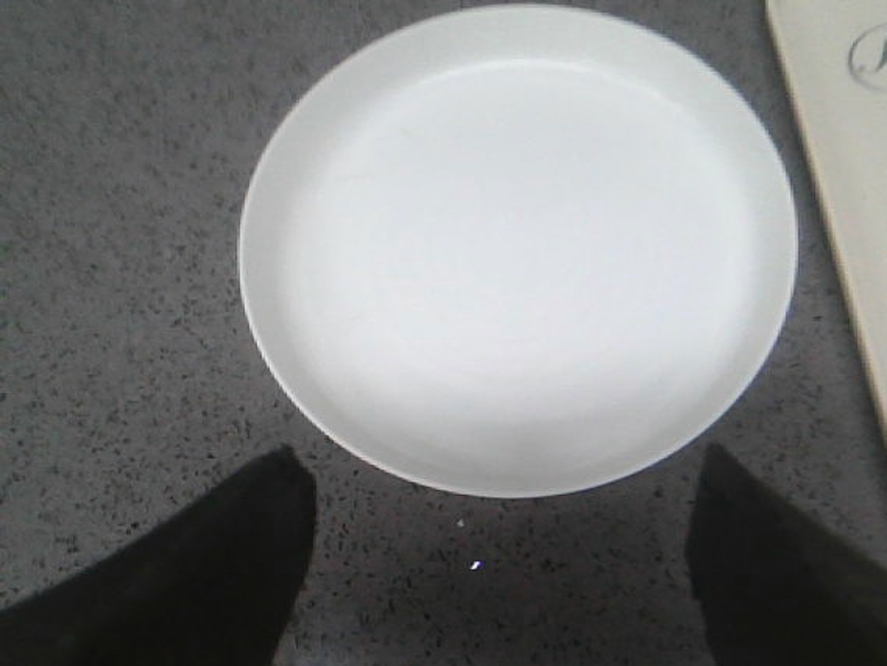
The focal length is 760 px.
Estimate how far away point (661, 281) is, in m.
0.263
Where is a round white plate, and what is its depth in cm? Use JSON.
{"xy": [518, 251], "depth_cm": 27.0}
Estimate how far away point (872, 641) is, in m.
0.072
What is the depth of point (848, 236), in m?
0.262
